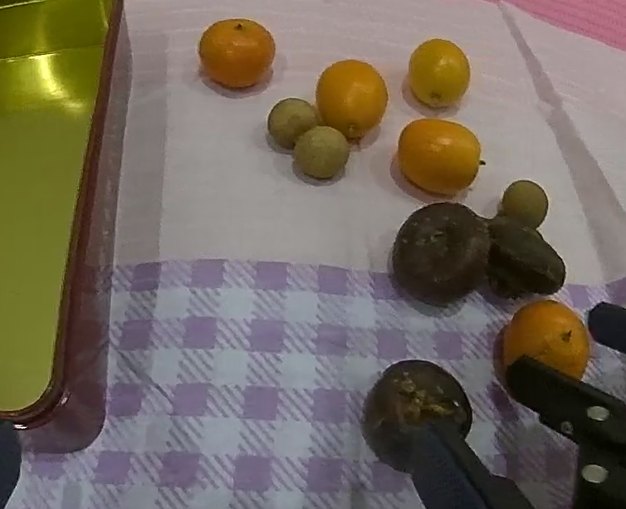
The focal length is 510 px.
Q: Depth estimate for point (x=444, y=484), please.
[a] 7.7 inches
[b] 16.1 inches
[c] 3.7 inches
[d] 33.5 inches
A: c
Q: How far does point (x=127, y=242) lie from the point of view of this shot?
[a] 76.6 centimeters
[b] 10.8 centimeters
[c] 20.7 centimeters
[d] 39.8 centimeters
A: c
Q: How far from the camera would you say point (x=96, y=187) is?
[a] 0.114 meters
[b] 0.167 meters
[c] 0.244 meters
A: b
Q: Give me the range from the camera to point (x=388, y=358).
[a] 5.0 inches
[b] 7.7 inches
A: b
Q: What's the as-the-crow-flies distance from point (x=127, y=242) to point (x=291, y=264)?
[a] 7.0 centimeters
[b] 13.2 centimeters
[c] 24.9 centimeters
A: a
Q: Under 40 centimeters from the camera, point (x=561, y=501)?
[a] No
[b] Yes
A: b
